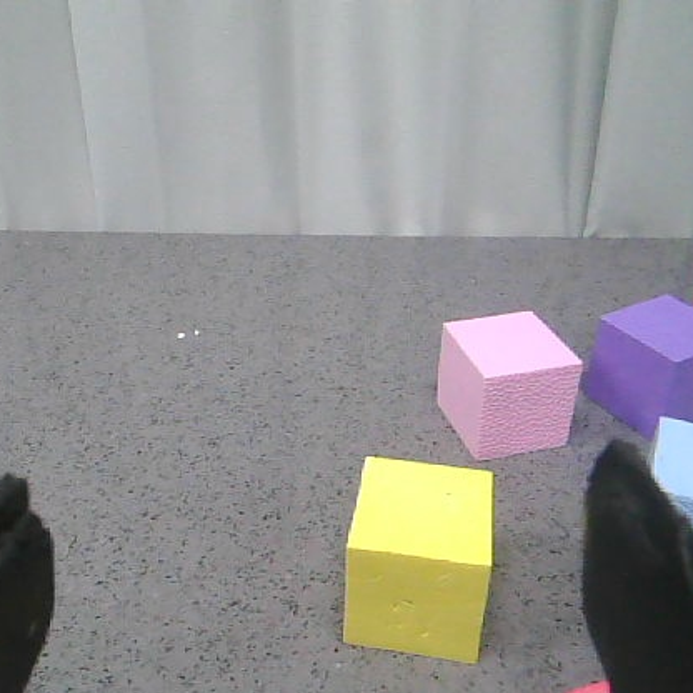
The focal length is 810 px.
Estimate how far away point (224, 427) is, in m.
0.506
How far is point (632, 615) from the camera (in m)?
0.093
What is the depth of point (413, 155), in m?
0.717
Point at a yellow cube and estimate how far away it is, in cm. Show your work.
Location: (422, 532)
Opposite edges: (406, 650), (432, 465)
Size in pixels = sqrt((432 - 406)^2 + (650 - 465)^2) = 187 px
True size ≈ 8.2 cm
Distance = focal length * true size / size in pixels = 810 * 8.2 / 187 = 35.5 cm
